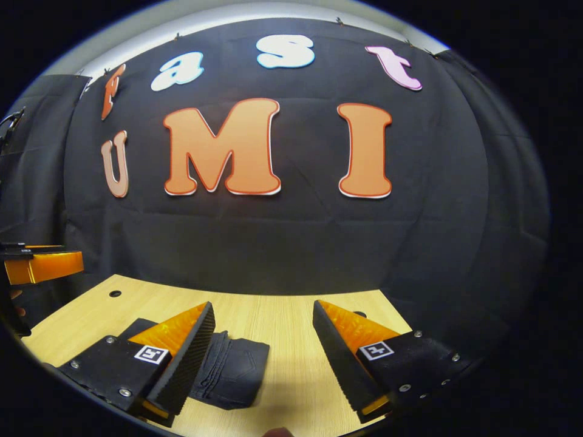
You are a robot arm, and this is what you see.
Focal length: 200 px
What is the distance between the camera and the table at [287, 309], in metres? Depth: 0.527 m.
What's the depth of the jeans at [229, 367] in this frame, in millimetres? Depth: 258 mm.
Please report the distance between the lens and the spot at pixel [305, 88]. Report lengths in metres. It's roughly 0.431 m from the lens.
